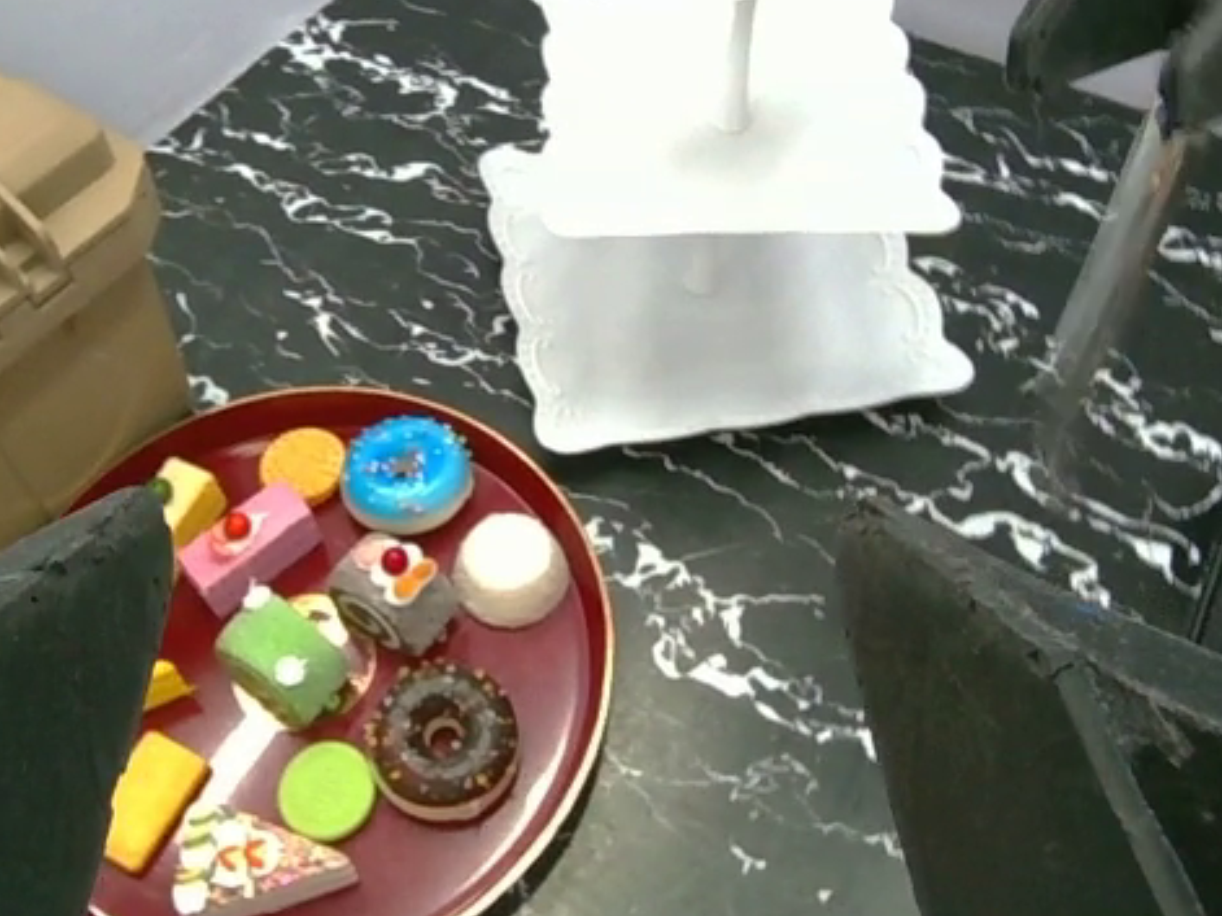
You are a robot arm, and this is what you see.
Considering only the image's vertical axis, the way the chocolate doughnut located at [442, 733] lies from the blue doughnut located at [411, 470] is down.
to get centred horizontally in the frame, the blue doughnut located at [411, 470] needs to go right.
